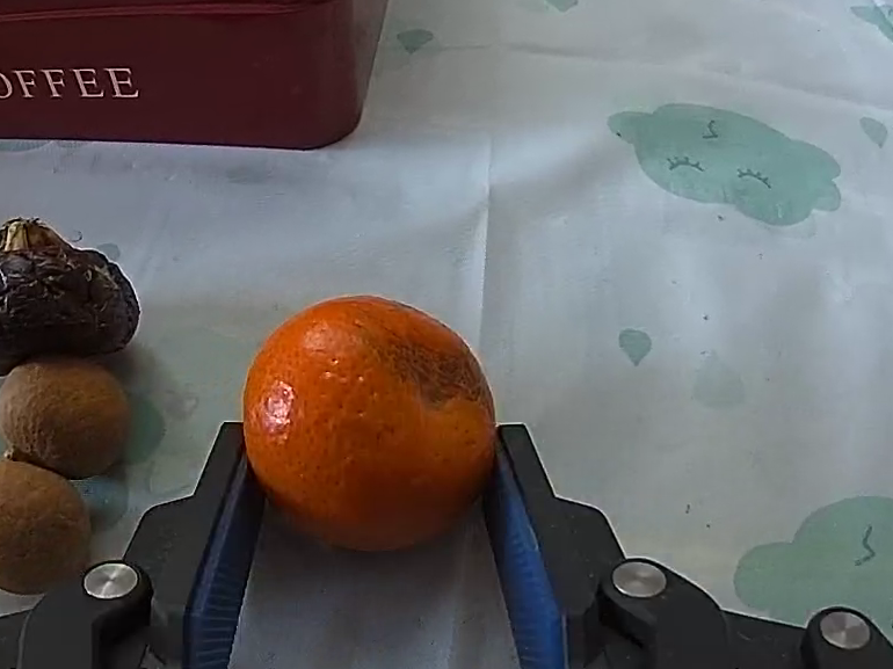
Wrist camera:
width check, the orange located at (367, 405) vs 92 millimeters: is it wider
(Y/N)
N
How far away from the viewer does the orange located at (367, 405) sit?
I'd say 98 millimeters.
